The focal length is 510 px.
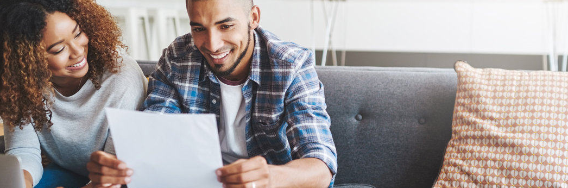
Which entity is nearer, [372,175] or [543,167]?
[543,167]

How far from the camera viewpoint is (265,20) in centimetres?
510

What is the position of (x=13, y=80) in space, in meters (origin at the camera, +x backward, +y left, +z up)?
(-1.18, 0.62, 0.03)

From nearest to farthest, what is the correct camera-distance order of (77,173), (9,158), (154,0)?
(9,158) < (77,173) < (154,0)

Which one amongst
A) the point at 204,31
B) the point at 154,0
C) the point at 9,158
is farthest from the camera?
the point at 154,0

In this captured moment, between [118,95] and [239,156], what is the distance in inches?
13.2

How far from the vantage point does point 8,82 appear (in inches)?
46.3

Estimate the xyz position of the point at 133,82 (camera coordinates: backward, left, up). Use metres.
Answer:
(-1.31, 0.38, 0.03)

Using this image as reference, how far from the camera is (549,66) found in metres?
4.45

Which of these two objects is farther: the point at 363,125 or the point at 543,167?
the point at 363,125

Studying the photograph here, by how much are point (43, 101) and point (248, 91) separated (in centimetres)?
49

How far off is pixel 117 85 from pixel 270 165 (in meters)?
0.52

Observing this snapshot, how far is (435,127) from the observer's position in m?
1.55

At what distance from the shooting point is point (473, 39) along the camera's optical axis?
4.56 m

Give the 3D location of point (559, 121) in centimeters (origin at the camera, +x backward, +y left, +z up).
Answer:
(-132, -72, -7)

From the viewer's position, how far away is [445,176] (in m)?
1.41

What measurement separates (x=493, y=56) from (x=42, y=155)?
4.11 meters

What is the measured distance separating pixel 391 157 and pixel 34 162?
38.8 inches

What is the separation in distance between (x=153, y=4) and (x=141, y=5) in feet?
0.67

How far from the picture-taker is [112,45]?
132 cm

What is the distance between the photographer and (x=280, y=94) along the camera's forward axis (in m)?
1.23

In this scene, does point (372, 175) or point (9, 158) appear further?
point (372, 175)

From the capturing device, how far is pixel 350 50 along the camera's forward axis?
490 centimetres
